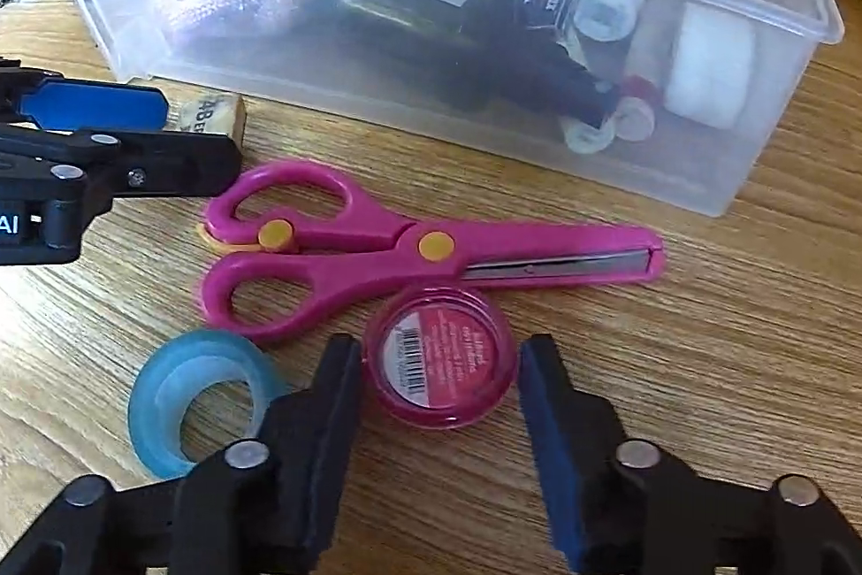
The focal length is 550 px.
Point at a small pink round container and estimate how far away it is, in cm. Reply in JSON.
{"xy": [440, 367], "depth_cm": 12.0}
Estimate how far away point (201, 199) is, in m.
0.170
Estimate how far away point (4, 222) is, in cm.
8.2
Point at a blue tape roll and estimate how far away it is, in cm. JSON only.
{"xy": [186, 390], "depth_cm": 11.6}
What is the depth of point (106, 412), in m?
0.125
